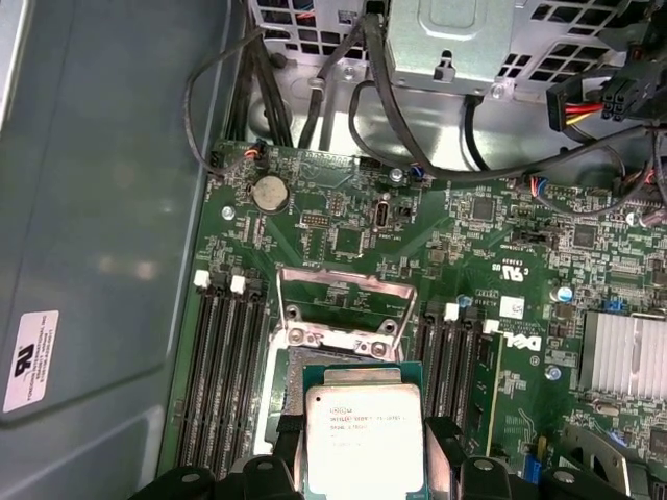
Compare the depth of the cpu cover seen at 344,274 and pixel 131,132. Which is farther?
The cpu cover seen at 344,274 is further away.
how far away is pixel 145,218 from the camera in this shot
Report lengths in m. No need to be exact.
It's roughly 0.19 m from the lens.
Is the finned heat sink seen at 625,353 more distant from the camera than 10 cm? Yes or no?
Yes.
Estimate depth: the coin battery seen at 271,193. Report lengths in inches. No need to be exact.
The coin battery seen at 271,193 sits about 9 in away.
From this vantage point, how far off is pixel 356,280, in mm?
Depth: 234 mm.
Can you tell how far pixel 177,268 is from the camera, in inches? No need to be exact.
The camera is 9 in from pixel 177,268.
